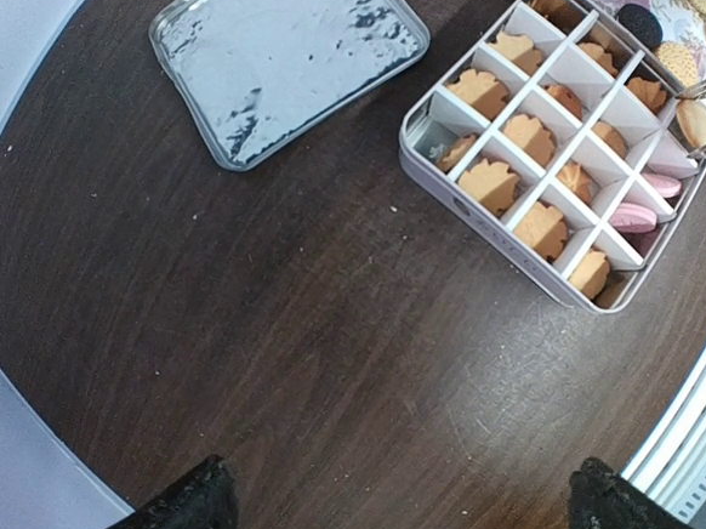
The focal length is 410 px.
[request] Is rightward gripper motion going to take it toward the pink cookie @ [670, 187]? Yes or no?
[reply] Yes.
[request] which way from the golden cookie @ [489, 183] is the gripper in the image, left or right?
[reply] Left.
[request] Would the frosted lid be too far for the gripper if its fingertips can move just 50 cm? Yes or no?
[reply] No.
[request] Down or up in the picture: which way must the pink cookie @ [670, 187] go to end up at the frosted lid?
[reply] Up.
[request] Ignoring left and right, is the golden cookie @ [489, 183] up or down from the frosted lid in the picture?
[reply] Down.
[request] gripper goes 10 cm forward, fingertips past the pink cookie @ [670, 187]? Yes or no?
[reply] No.
